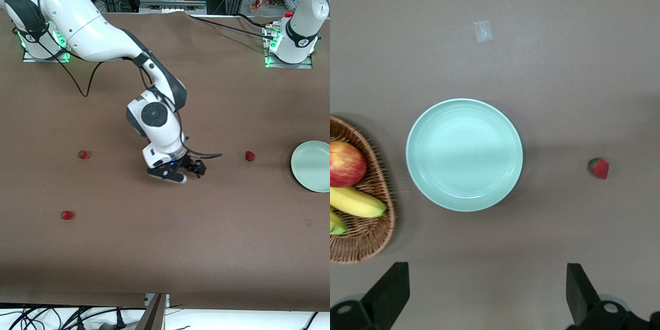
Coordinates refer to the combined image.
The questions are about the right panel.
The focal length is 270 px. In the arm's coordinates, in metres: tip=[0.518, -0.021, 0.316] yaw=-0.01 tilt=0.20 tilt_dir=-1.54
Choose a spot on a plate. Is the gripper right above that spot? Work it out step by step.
Plate: at (463, 154)
Where the gripper would land: (497, 151)
Offset right in the picture ≈ -0.060 m
Offset up in the picture ≈ -0.004 m
Picture right, in the arm's axes = (cos(yaw), sin(yaw)) = (cos(-0.01), sin(-0.01)) = (1.000, -0.010)
Picture up, in the arm's axes = (-sin(yaw), cos(yaw)) = (0.010, 1.000)
Move = offset right × picture right + offset up × picture up = -0.060 × (1.000, -0.010) + (-0.004) × (0.010, 1.000) = (-0.060, -0.003) m
Target = tip + move = (0.518, -0.021) + (-0.060, -0.003) = (0.458, -0.024) m
Distance to move = √((-0.060)² + (-0.003)²) = 0.060 m
Lined up (within 0.02 m)? 0.060 ≥ 0.02, so no
